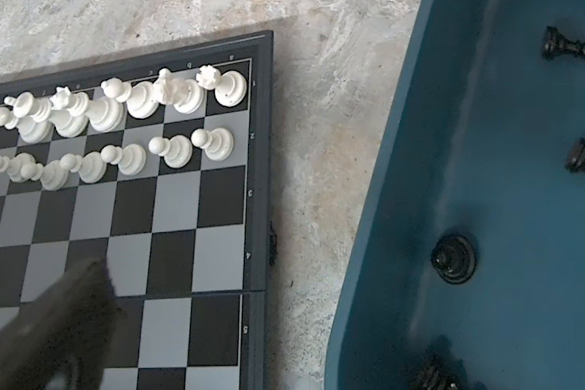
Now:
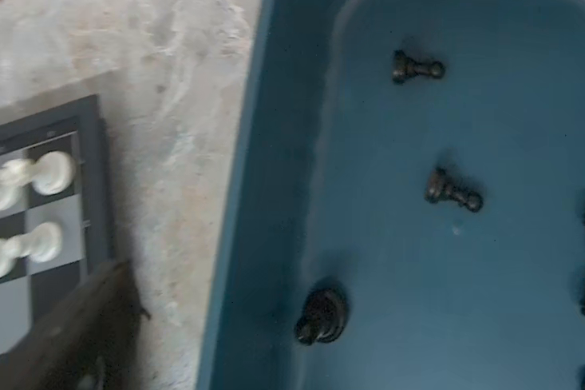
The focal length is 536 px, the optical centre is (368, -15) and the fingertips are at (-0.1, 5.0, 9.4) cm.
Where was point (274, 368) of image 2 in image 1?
[404, 296]
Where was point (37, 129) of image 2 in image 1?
[219, 53]
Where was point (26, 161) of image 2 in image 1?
[213, 71]
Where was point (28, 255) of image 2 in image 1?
[205, 149]
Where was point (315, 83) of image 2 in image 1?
[467, 49]
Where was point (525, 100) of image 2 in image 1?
out of view
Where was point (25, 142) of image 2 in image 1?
[209, 61]
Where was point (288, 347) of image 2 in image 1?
[417, 279]
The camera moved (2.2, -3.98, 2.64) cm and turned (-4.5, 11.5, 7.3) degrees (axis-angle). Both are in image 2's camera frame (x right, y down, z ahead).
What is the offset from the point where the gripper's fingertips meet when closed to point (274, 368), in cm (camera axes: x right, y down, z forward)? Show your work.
In image 1: (404, 296)
Lens distortion: small
Without the rotation = (404, 296) rotated by (4.5, -11.5, -7.3) degrees = (332, 242)
Disparity in y = 242 − 368 = -126 px
Pixels from centre = 242 − (-15) = 257 px
Depth = (focal length × move down − pixels from centre × move ahead) ÷ disparity = (536 × (-3.98) − 257 × 2.64) ÷ (-126) = (-2133.28 − 678.48) ÷ (-126) = -2811.76 ÷ (-126) = 22.3 cm
Right of the camera ≈ -3.9 cm
Down from the camera ≈ 14.8 cm
Offset = (right, down, depth) − fingertips = (-3.9, 14.8, 22.3) − (-0.1, 5.0, 9.4) = (-3.8, 9.8, 12.9) cm
Is that point where the fingertips would close? no
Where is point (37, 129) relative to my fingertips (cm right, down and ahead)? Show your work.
In image 1: (219, 53)
Lens distortion: small
Without the rotation = (219, 53) rotated by (4.5, -11.5, -7.3) degrees = (105, 41)
Disparity in y = 41 − 129 = -88 px
Pixels from centre = 41 − (-15) = 56 px
Depth = (focal length × move down − pixels from centre × move ahead) ÷ disparity = (536 × (-3.98) − 56 × 2.64) ÷ (-88) = (-2133.28 − 147.84) ÷ (-88) = -2281.12 ÷ (-88) = 25.9 cm
Right of the camera ≈ -16.0 cm
Down from the camera ≈ 6.4 cm
Offset = (right, down, depth) − fingertips = (-16.0, 6.4, 25.9) − (-0.1, 5.0, 9.4) = (-15.9, 1.4, 16.5) cm
Is that point where the fingertips would close? no
